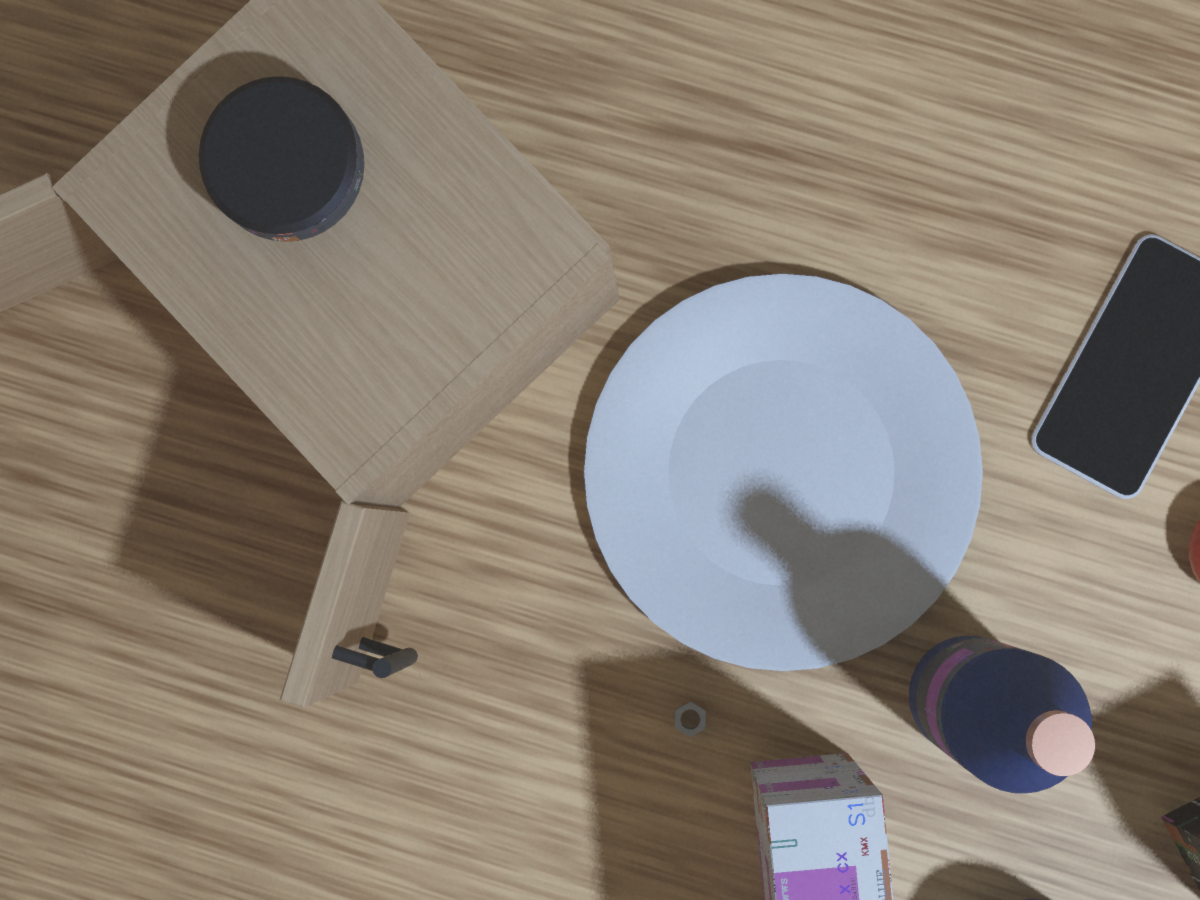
the plate near 783,472 distance to camera = 4.1 ft
the spot at 624,503 distance to camera = 4.1 ft
the nut near 694,729 distance to camera = 4.1 ft
the spot at 721,316 distance to camera = 4.1 ft
the bottle near 1002,713 distance to camera = 3.4 ft
the can near 281,159 distance to camera = 3.5 ft
